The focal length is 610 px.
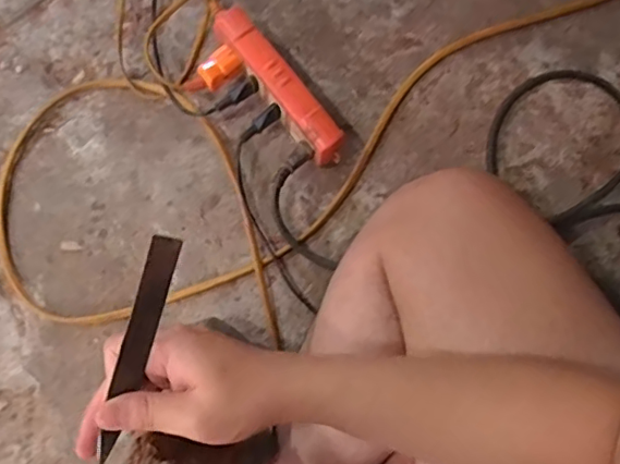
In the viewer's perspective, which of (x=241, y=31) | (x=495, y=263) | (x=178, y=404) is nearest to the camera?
(x=178, y=404)

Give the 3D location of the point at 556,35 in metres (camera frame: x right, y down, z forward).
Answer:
(0.272, -0.217, 0.684)

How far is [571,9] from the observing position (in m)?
0.681

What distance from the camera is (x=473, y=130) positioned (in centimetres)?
68.2

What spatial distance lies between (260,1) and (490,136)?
0.302m

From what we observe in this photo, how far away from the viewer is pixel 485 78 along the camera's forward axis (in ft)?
2.227

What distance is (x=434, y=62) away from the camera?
68.8 cm

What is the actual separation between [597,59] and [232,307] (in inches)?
19.09

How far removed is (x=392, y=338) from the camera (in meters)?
0.497

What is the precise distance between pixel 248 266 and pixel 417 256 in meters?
0.234

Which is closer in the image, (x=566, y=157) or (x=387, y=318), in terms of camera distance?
(x=387, y=318)

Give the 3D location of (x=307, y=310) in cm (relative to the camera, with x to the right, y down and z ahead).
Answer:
(-0.2, 8.5, 65.7)

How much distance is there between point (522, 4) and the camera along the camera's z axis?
0.688 m

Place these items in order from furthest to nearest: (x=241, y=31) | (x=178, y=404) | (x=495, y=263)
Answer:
(x=241, y=31)
(x=495, y=263)
(x=178, y=404)

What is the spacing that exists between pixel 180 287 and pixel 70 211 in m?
0.153

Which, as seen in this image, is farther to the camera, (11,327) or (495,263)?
(11,327)

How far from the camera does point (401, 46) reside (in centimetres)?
69.9

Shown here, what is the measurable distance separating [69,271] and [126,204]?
0.101 m

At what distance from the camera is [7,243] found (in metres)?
0.675

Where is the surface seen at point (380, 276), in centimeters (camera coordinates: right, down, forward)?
(5.9, 3.7, 50.7)

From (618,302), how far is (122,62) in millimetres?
602

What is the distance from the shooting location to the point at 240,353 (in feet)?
1.189

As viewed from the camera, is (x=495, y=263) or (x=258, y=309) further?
(x=258, y=309)
